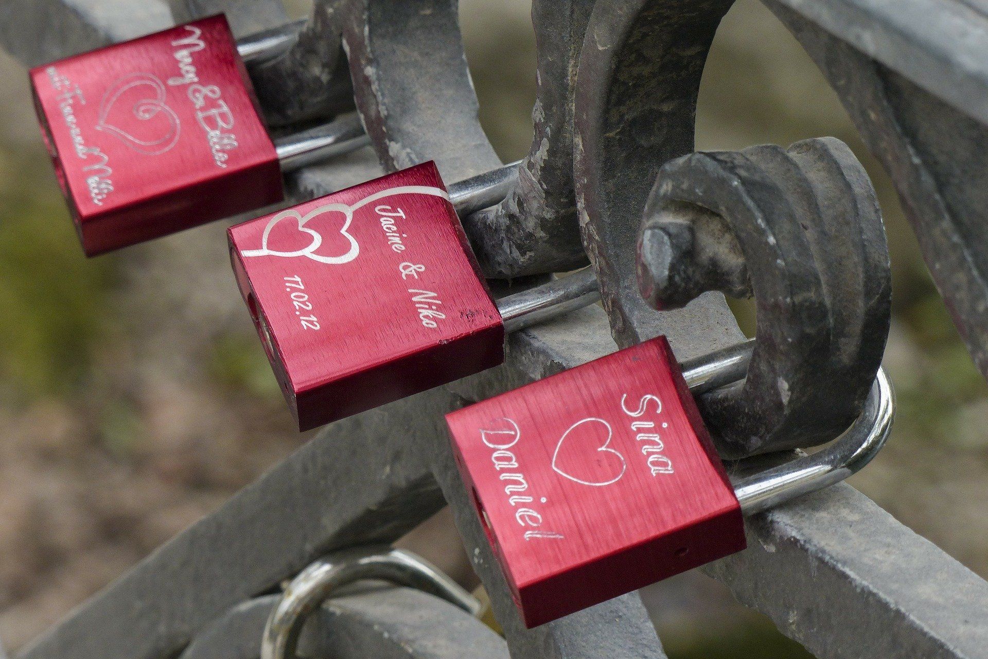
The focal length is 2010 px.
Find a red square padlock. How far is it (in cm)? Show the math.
Pixel: (595, 482)
Edges: (470, 491), (725, 473)
Apparent size = √((725 - 470)² + (491 - 473)²) = 256 px
Actual size ≈ 3.9 cm
Depth = focal length · actual size / apparent size = 2010 · 3.9 / 256 = 30.6 cm
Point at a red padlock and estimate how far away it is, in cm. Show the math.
Pixel: (380, 292)
Edges: (249, 307), (590, 272)
Apparent size = √((590 - 249)² + (307 - 272)²) = 343 px
Actual size ≈ 5.7 cm
Depth = focal length · actual size / apparent size = 2010 · 5.7 / 343 = 33.4 cm
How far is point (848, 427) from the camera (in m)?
0.31
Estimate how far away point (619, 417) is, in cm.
31.1
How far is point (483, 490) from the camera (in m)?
0.31
